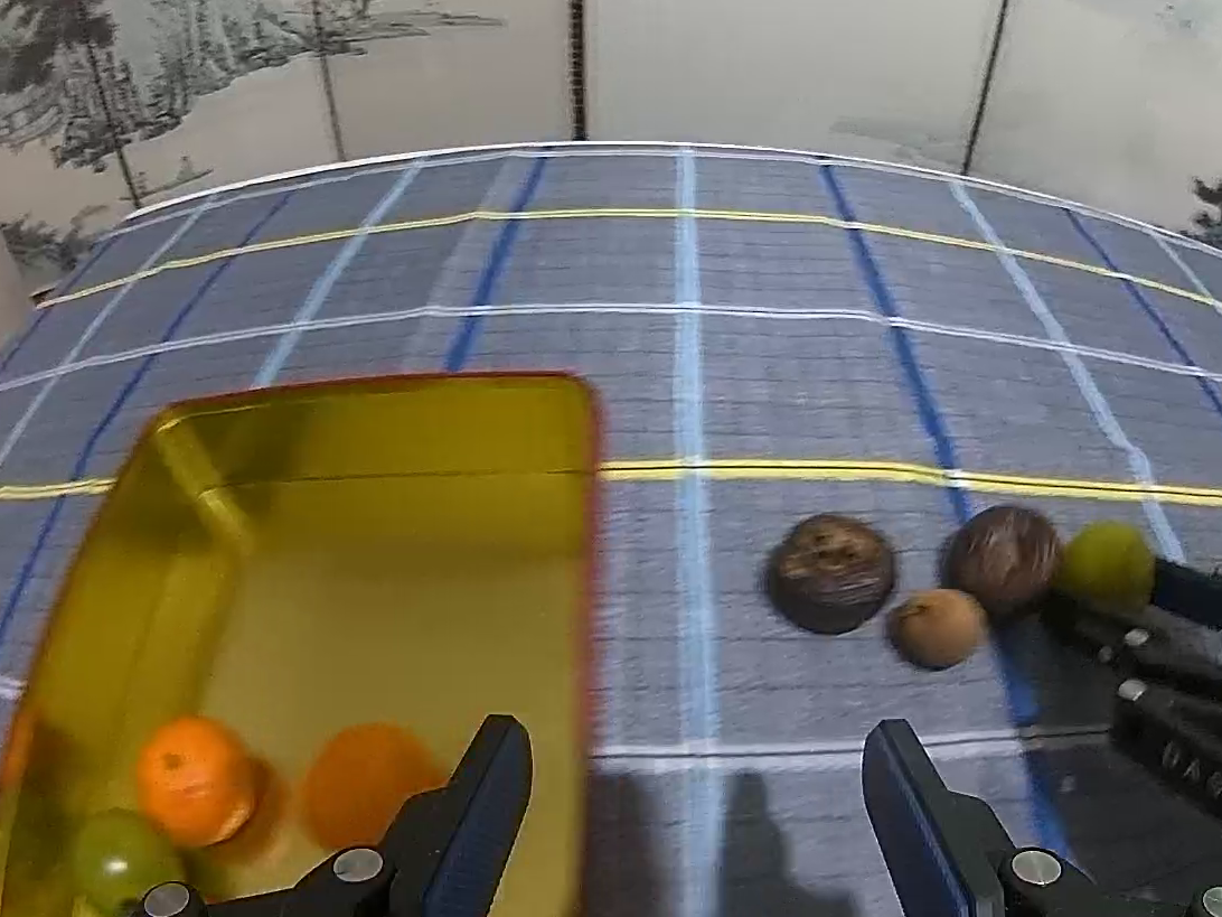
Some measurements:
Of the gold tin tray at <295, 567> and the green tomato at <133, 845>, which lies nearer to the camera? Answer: green tomato
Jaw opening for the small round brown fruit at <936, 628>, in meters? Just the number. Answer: 0.028
